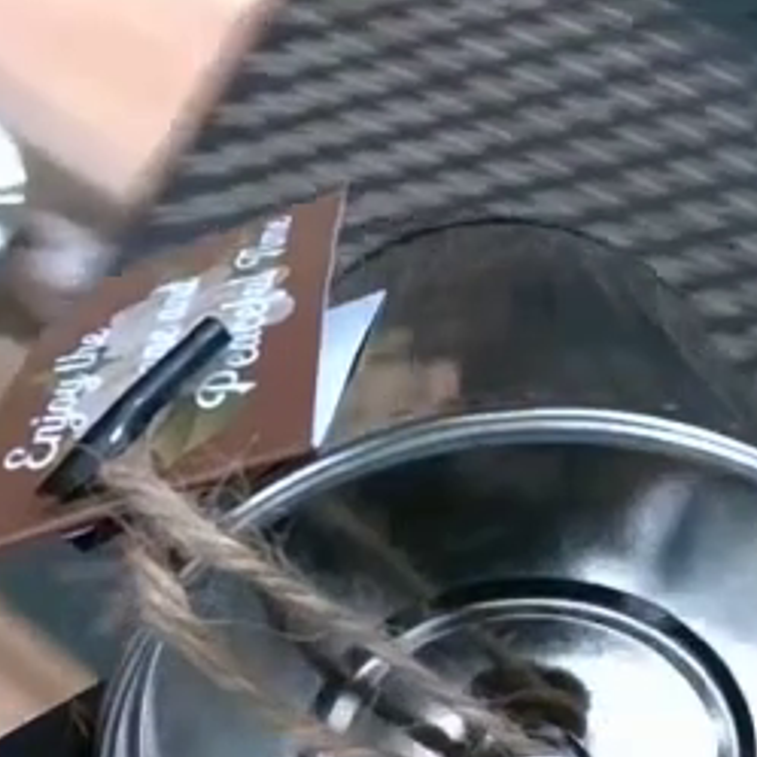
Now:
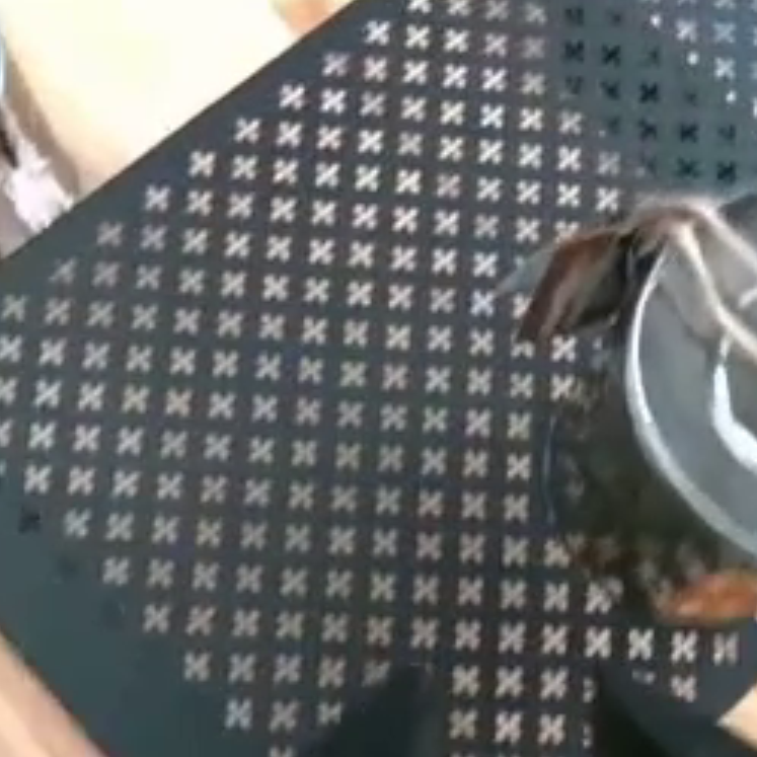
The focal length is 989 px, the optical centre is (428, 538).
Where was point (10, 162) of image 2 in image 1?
[45, 247]
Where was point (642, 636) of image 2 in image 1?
hidden
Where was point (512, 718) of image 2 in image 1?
hidden
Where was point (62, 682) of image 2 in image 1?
hidden
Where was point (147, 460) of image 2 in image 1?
hidden
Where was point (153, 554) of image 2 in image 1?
hidden
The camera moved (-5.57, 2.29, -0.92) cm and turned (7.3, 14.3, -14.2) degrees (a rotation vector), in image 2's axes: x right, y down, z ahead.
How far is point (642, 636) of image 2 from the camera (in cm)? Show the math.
In image 1: hidden, so can't triangulate
Depth ~ 25.6 cm
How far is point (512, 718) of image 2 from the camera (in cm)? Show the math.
In image 1: hidden, so can't triangulate
Depth ~ 25.0 cm
